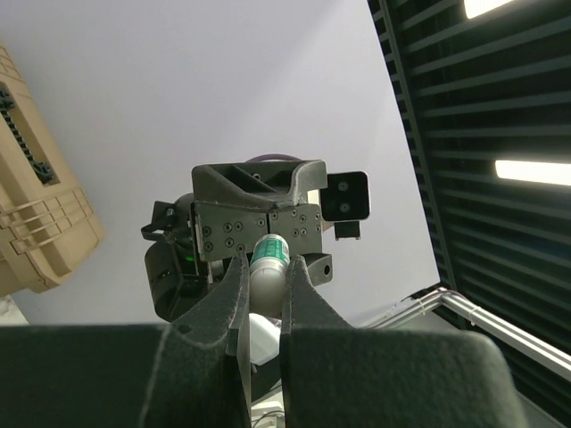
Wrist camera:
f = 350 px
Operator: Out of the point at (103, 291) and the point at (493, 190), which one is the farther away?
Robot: The point at (493, 190) is the more distant one.
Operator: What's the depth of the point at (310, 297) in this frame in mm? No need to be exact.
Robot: It's about 97 mm away.
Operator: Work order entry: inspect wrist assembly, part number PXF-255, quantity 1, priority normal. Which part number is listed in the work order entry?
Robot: The part number listed is PXF-255.
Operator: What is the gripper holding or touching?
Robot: A small white and green cylinder
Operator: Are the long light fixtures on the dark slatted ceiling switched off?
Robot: No, the lights on the ceiling are lit.
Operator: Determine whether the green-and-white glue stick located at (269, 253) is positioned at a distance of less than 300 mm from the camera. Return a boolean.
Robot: true
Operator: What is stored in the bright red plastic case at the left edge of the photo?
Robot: The case is tan, not red, and its contents can't be seen.
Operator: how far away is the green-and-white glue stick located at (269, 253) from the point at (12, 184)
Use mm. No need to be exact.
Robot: Estimated: 493 mm.
